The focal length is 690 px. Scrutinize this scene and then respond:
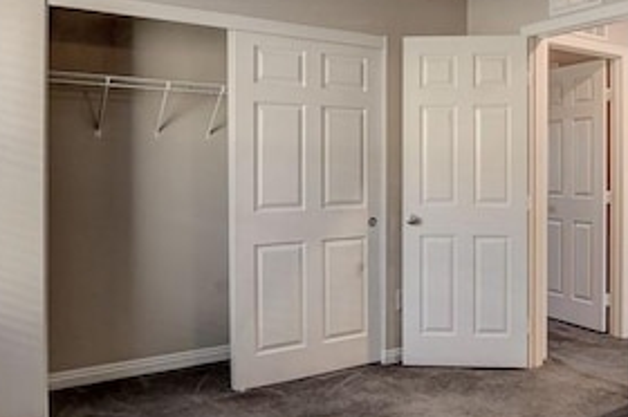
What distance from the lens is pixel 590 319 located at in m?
4.97

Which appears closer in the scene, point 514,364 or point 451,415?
point 451,415

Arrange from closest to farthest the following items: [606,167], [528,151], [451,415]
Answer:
[451,415] → [528,151] → [606,167]

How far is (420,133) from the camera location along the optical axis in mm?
4275

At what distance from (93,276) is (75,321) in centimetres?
26

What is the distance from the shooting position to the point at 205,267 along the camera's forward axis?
468cm

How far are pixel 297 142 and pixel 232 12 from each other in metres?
0.79

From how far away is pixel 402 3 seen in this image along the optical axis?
4.34 metres

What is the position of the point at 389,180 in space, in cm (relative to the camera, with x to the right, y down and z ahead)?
(49, -18, 434)

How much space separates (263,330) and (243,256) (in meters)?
0.44

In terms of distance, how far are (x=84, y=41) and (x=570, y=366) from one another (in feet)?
11.4

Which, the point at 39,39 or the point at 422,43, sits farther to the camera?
the point at 422,43

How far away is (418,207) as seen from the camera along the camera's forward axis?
4290 millimetres

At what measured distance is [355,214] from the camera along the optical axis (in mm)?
4304

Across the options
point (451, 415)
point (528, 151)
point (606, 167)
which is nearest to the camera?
point (451, 415)

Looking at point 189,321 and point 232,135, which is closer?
point 232,135

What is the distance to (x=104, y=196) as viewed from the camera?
4.39 m

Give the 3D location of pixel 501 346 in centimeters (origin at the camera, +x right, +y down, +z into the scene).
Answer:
(115, 84, 413)

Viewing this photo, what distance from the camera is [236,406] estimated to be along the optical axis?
377cm

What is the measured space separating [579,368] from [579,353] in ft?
1.21

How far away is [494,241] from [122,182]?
7.35 feet

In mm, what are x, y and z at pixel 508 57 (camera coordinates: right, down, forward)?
(1189, -932, 4066)

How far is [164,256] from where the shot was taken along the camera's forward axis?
4.56 meters
